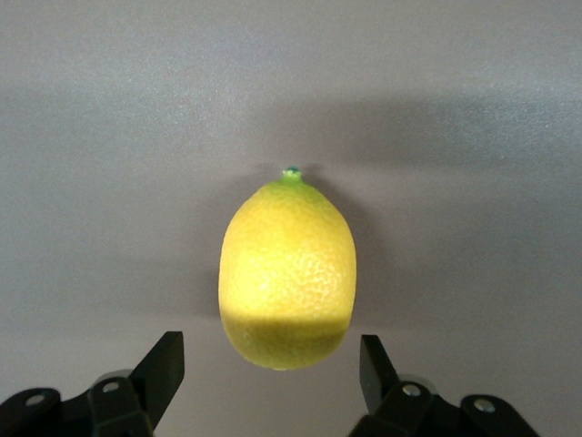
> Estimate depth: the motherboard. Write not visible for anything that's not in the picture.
not visible
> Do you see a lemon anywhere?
yes
